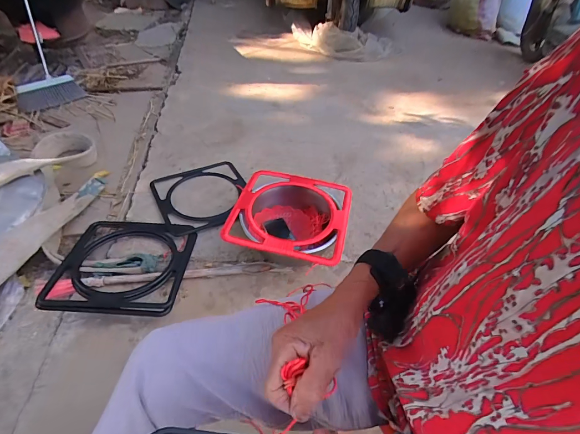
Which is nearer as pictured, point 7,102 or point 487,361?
point 487,361

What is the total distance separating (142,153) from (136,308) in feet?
2.836

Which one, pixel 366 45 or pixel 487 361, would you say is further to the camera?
pixel 366 45

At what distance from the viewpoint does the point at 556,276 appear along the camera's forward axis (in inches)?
7.14

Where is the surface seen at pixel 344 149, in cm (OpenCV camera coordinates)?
(25.5, -31.7, 145.5)

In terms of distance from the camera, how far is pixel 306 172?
1291 mm

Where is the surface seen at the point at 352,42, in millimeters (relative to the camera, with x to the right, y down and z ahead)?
(392, -1090, 1940)

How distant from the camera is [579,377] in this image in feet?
0.546

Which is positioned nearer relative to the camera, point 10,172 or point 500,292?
point 500,292

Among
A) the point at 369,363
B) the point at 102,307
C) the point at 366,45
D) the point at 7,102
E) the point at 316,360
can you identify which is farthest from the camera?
the point at 366,45

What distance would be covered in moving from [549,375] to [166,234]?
3.315 ft

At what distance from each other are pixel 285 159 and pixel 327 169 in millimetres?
181

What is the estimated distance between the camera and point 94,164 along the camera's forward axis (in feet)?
4.292

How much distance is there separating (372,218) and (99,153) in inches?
45.99

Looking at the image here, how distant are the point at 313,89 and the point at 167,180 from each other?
0.995 metres

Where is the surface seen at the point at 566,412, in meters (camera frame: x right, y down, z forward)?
(0.148, 0.104, 0.166)

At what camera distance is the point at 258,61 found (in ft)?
7.050

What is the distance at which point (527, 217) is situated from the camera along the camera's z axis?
0.706 feet

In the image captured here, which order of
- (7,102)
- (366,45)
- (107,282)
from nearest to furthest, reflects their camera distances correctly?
(107,282) → (7,102) → (366,45)

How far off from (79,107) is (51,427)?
1.642m

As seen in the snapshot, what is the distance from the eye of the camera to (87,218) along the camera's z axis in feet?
3.583

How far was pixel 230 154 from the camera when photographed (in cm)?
137.0

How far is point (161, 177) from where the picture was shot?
1.240 m
